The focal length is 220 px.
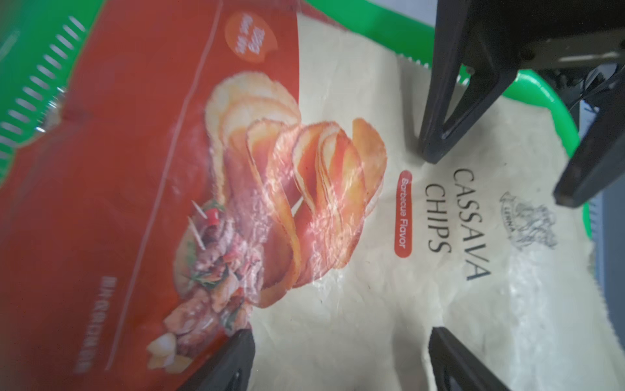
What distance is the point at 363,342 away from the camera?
10.1 centimetres

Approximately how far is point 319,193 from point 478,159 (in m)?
0.096

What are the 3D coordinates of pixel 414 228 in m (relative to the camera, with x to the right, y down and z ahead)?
(0.048, 0.013, 0.116)

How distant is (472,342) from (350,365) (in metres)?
0.058

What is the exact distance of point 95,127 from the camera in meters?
0.095

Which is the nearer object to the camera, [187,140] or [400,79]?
[187,140]

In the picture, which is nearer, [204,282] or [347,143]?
[204,282]

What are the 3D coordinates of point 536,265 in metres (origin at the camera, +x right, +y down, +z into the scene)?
(0.104, 0.028, 0.107)

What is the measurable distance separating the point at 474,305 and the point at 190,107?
0.161 m

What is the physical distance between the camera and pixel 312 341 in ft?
0.327

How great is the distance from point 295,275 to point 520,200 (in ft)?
0.403

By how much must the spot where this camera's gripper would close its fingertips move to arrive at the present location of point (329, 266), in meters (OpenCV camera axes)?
(0.003, -0.022, 0.011)

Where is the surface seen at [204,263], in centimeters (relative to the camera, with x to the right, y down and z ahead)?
(-5.2, 2.4, 9.5)

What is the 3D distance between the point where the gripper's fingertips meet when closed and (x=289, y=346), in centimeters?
1.9

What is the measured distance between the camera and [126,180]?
0.308ft

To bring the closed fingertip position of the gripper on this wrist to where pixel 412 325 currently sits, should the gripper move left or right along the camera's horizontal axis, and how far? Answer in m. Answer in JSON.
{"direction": "right", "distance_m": 0.041}

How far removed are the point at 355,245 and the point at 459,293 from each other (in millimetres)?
55

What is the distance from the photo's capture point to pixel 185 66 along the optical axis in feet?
0.345

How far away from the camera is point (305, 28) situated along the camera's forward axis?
0.126m

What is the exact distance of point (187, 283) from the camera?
9.3 cm

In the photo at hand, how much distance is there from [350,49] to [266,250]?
11.8 cm

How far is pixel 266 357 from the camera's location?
0.317 ft

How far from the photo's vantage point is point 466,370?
6.5 centimetres

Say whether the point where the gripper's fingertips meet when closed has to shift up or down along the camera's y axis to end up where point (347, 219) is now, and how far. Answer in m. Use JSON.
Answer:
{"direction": "up", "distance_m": 0.043}
